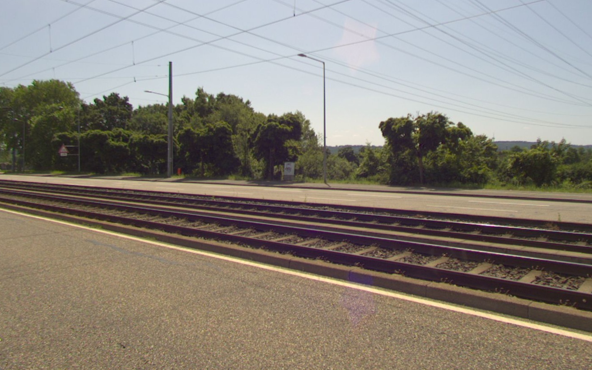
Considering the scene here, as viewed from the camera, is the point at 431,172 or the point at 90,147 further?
the point at 90,147

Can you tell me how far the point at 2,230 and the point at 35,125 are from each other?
231 ft

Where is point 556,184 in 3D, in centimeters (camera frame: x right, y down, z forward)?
(1497, -6, 2535)

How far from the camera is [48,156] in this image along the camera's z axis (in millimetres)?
72419

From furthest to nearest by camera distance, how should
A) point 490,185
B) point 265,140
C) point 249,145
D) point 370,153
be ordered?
1. point 249,145
2. point 265,140
3. point 370,153
4. point 490,185

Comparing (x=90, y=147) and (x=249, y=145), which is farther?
(x=90, y=147)

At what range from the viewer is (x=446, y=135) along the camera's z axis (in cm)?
2617

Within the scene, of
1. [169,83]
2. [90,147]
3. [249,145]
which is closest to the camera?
[249,145]

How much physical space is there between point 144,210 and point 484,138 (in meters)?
25.5

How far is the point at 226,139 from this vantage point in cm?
3998

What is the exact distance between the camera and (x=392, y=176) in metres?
27.5

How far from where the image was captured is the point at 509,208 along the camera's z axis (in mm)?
14408

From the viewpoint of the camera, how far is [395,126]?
90.0ft

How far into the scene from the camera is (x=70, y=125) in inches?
2838

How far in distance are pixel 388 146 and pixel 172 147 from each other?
82.7 feet

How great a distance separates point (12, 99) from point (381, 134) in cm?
7693

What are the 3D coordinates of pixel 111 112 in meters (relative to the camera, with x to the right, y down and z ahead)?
(-28.73, -10.98, 69.54)

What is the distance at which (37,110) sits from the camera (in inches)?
3024

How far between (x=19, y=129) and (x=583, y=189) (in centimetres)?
8433

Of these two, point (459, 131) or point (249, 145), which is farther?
point (249, 145)

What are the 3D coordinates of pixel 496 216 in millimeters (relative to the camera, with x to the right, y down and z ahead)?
(5325, 802, 11820)

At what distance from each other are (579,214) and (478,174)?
47.8 feet

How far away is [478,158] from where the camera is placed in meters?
28.9
